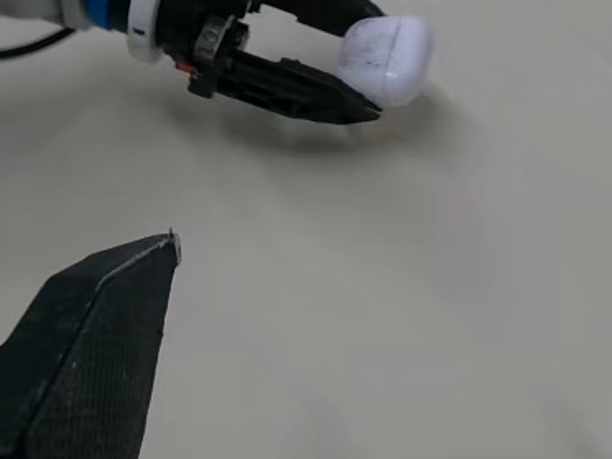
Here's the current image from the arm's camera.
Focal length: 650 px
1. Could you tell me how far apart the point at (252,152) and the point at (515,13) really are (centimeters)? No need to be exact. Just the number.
18
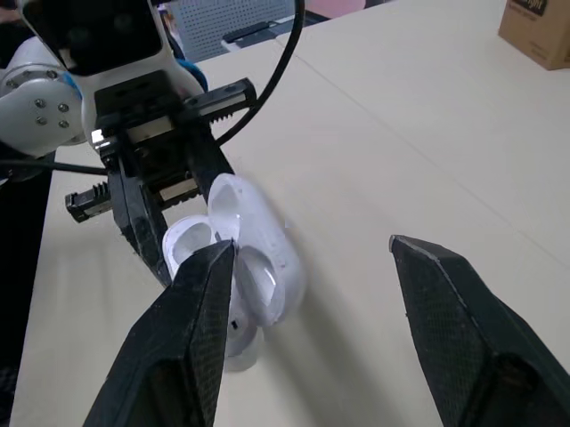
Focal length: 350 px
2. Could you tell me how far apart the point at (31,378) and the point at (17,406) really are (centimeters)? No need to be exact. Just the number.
2
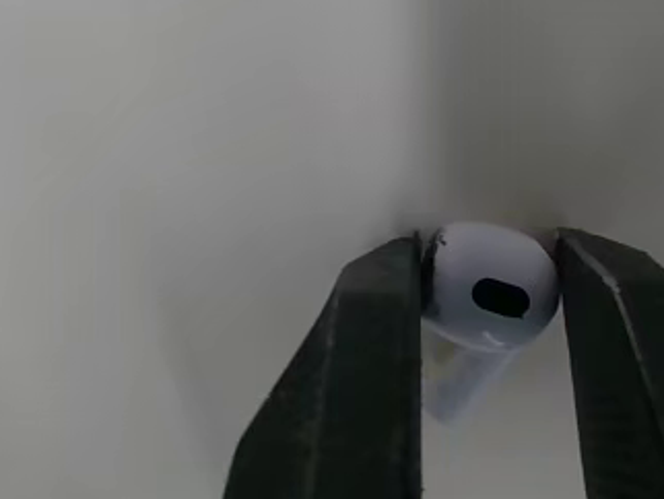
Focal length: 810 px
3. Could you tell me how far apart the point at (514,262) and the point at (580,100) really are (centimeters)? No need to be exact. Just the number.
2
